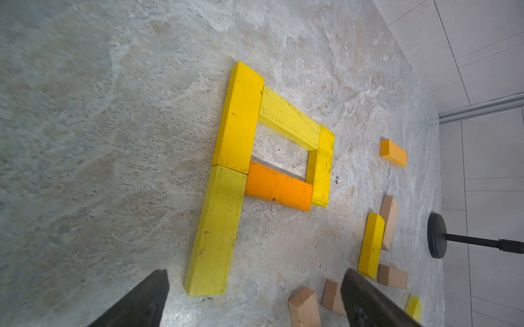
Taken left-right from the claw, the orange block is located 0.02 m to the right.
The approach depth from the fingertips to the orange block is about 0.08 m.
